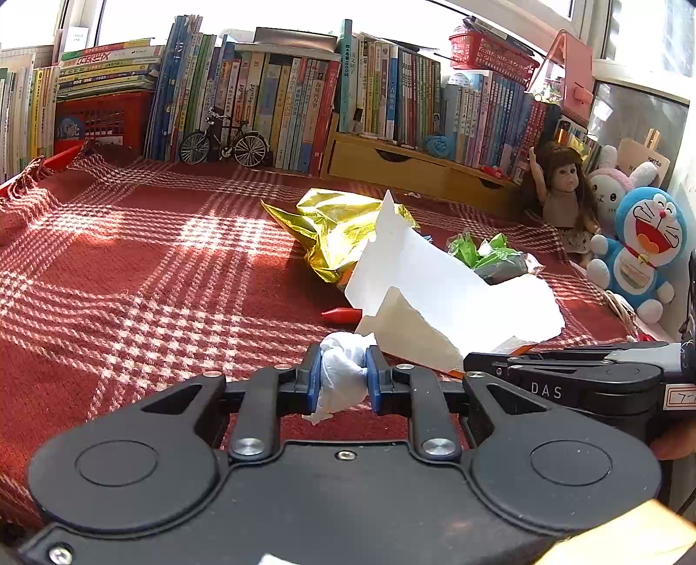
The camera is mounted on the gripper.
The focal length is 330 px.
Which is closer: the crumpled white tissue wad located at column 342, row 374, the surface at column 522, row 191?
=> The crumpled white tissue wad located at column 342, row 374
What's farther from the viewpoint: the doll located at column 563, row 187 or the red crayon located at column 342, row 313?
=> The doll
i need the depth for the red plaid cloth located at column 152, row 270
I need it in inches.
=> 9.6 inches
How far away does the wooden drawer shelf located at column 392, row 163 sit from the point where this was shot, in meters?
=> 0.608 meters
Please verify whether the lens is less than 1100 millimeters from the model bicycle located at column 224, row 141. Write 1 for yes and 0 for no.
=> 1
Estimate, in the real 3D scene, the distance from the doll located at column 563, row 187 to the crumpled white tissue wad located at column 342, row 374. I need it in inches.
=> 25.8 inches
